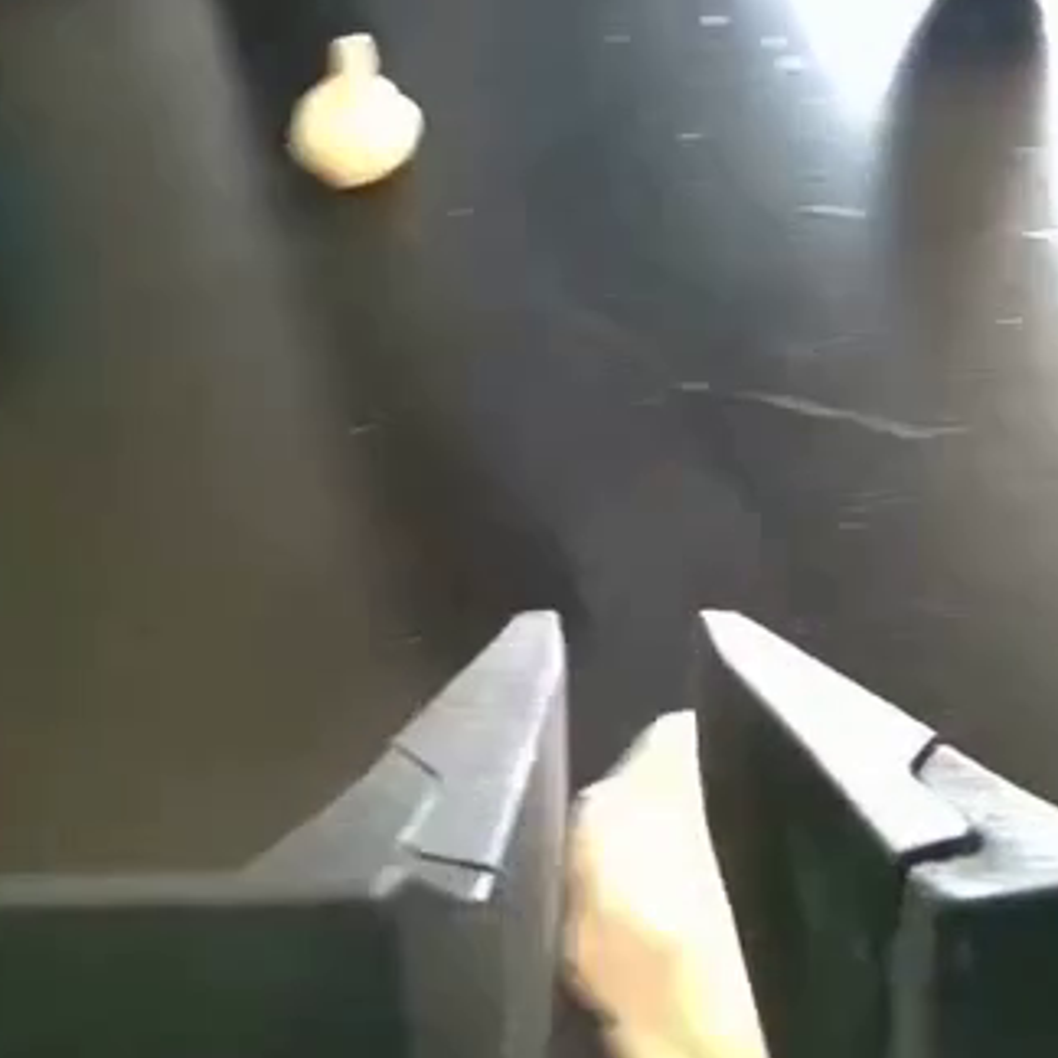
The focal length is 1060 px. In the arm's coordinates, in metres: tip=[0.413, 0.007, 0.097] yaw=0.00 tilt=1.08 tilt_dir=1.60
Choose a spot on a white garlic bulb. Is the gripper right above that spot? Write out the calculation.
White garlic bulb: at (641, 899)
Going straight down, the gripper lands at: (638, 867)
Error right in the picture ≈ 0.000 m
Error up in the picture ≈ -0.005 m
Picture right, in the arm's axes = (cos(yaw), sin(yaw)) = (cos(0.00), sin(0.00)) = (1.000, 0.000)
Picture up, in the arm's axes = (-sin(yaw), cos(yaw)) = (0.000, 1.000)
Move = error right × picture right + error up × picture up = 0.000 × (1.000, 0.000) + (-0.005) × (0.000, 1.000) = (0.000, -0.005) m
New position = tip + move = (0.413, 0.007) + (0.000, -0.005) = (0.413, 0.002) m
Distance to move = √(0.000² + (-0.005)²) = 0.005 m
Lined up (within 0.02 m)? 0.005 < 0.02, so yes
